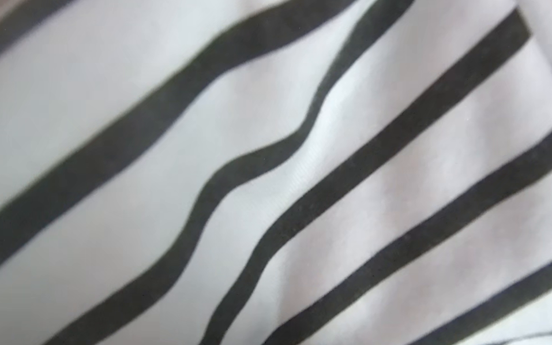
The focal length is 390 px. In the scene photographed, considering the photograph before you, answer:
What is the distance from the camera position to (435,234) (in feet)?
0.26

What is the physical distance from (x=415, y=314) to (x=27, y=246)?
0.08 metres

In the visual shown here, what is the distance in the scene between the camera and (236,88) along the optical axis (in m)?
0.07

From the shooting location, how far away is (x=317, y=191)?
81mm

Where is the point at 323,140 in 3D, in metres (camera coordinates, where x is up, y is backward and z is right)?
(0.006, -0.078, 0.010)

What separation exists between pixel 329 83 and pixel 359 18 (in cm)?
1.2

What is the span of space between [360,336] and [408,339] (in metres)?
0.01

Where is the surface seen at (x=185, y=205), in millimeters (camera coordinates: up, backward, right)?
(-6, -76, -16)

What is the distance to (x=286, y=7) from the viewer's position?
0.07 m

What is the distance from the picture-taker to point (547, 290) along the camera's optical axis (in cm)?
7.9

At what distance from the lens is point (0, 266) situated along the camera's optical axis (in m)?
0.07

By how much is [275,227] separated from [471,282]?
4.5 centimetres

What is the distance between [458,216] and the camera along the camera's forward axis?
7.9 centimetres

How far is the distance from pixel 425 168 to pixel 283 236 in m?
0.03

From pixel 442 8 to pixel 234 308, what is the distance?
0.07 m

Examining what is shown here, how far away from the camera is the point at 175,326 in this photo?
0.269 feet

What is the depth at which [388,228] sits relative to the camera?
3.18 inches

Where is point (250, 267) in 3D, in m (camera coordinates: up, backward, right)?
(-0.019, -0.083, -0.005)
